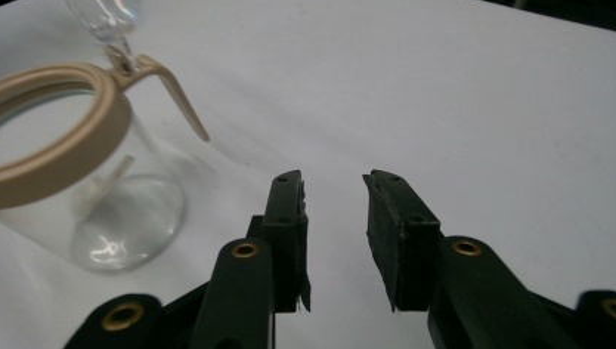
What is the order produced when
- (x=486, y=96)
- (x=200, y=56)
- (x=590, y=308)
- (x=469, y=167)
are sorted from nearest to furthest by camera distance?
(x=590, y=308)
(x=469, y=167)
(x=486, y=96)
(x=200, y=56)

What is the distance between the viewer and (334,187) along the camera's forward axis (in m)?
0.21

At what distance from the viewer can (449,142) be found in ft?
0.76

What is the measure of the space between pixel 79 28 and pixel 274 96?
287 mm

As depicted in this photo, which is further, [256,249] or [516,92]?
[516,92]

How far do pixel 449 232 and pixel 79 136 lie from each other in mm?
194

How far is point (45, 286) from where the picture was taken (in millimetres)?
189

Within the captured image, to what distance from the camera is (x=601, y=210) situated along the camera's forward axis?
0.628 feet

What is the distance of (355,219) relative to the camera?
0.20 metres

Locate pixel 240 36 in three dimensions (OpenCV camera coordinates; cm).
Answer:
(-7.2, -14.6, 33.7)

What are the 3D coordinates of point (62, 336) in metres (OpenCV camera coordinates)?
(-0.132, 0.087, 0.171)

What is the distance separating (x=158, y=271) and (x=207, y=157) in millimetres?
87

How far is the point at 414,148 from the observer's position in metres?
0.23

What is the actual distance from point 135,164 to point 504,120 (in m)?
0.25

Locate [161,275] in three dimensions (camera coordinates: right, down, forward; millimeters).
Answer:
(-86, 60, 187)

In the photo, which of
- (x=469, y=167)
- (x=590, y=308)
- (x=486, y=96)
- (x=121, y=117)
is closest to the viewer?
(x=590, y=308)

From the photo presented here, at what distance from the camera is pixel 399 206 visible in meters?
0.08

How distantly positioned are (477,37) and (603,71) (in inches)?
4.01

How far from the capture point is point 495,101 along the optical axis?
9.92 inches

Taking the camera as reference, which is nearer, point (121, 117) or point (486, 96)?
point (121, 117)

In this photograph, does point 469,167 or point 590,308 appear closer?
point 590,308

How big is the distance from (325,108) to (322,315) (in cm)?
15.8

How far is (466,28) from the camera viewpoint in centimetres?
31.3
